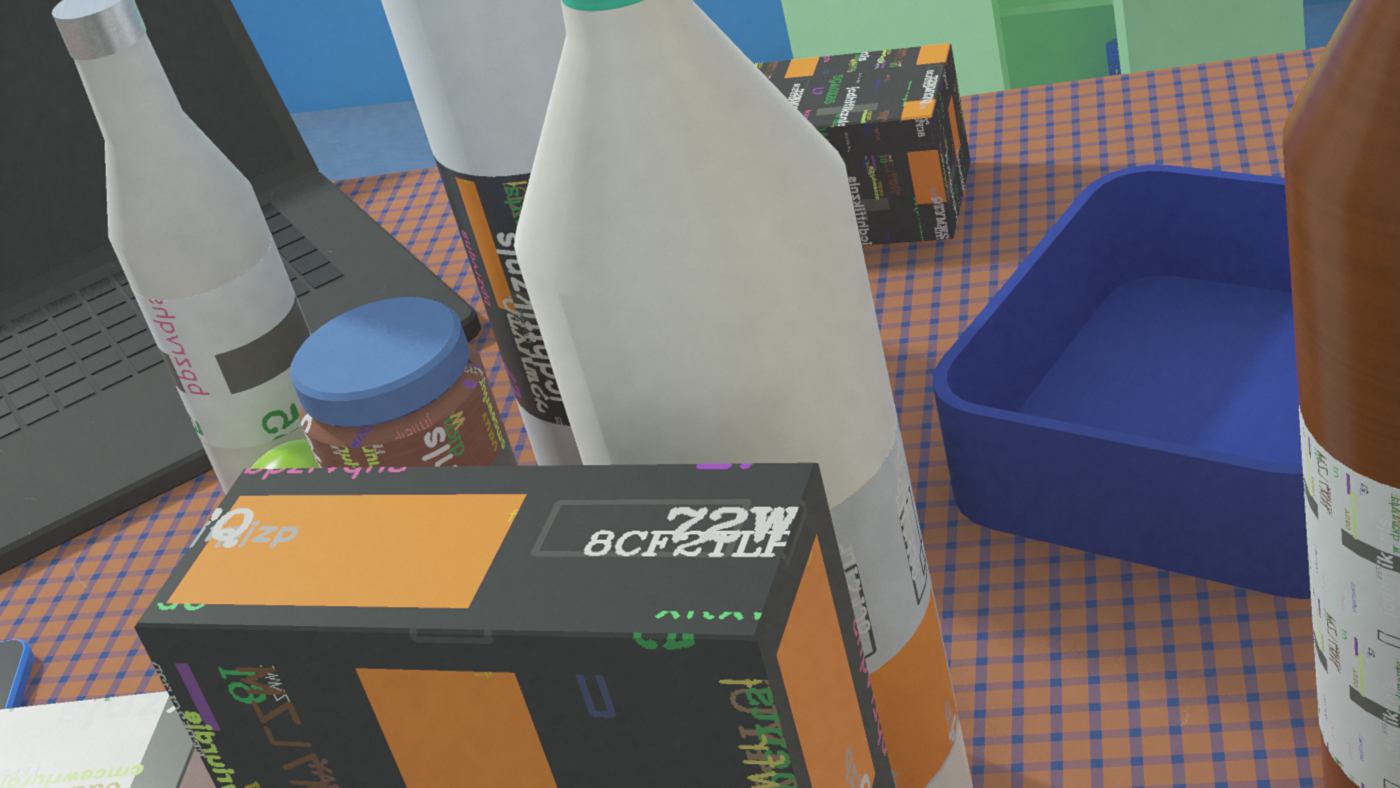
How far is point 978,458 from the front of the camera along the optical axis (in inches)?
28.48

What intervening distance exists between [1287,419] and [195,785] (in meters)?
0.418

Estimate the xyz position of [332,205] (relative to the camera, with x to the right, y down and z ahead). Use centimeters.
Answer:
(-19.7, -10.1, 106.1)

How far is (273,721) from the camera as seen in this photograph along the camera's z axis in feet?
1.552

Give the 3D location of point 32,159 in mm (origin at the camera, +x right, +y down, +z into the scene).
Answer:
(-357, -125, 1059)

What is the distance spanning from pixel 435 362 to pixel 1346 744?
32.5 centimetres

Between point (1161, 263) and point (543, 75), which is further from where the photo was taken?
point (1161, 263)

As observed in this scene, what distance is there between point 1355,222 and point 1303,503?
0.227 m

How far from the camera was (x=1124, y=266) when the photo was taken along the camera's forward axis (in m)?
0.845

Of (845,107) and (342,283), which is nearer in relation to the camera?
(845,107)

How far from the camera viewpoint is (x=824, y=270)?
492 millimetres

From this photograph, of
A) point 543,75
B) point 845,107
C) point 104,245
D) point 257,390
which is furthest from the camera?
point 104,245

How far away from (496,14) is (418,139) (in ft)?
8.945

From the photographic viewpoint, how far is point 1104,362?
2.647 feet

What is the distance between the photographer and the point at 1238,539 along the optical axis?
2.213 ft

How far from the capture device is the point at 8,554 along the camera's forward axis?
86.1 centimetres

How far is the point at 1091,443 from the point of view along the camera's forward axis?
0.687 metres
